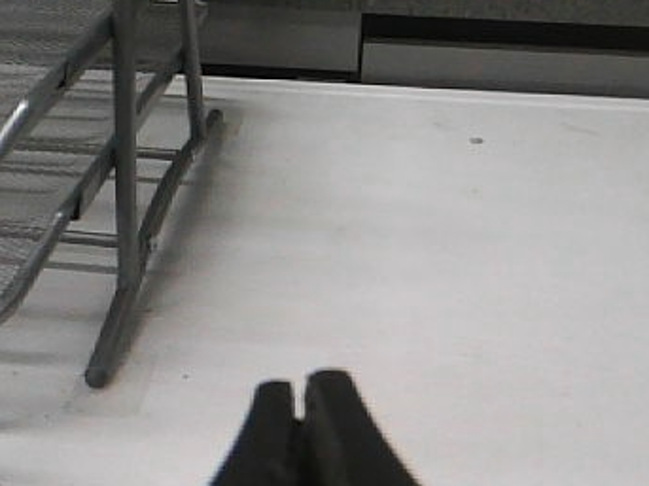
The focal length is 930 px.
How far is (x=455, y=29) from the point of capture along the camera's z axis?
673 millimetres

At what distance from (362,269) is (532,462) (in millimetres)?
143

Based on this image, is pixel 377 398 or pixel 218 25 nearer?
pixel 377 398

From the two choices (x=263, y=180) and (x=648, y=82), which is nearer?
(x=263, y=180)

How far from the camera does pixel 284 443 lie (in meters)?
0.094

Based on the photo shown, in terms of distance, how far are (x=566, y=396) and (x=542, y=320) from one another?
0.175 feet

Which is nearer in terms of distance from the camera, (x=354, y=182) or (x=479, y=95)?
(x=354, y=182)

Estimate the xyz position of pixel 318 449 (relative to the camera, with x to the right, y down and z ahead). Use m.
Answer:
(-0.001, 0.020, 0.093)

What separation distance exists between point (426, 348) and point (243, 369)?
0.083m

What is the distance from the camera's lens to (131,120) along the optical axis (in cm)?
41.6

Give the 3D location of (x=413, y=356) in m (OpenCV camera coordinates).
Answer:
(0.039, 0.050, 0.418)

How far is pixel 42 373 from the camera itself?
399 millimetres

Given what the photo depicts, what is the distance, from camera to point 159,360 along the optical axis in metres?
0.408

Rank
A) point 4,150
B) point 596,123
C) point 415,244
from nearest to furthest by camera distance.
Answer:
point 4,150 → point 415,244 → point 596,123

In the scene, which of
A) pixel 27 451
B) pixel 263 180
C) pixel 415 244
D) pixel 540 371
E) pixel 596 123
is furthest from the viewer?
pixel 596 123

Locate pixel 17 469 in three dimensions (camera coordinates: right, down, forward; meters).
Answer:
(-0.115, 0.085, 0.352)

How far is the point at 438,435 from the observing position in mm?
377

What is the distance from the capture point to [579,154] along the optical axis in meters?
0.599

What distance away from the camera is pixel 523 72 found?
0.675 metres

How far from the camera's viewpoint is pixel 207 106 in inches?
25.31

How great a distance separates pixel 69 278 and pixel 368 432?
0.384 metres

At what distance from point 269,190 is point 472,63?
0.707ft

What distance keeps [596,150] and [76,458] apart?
0.392m
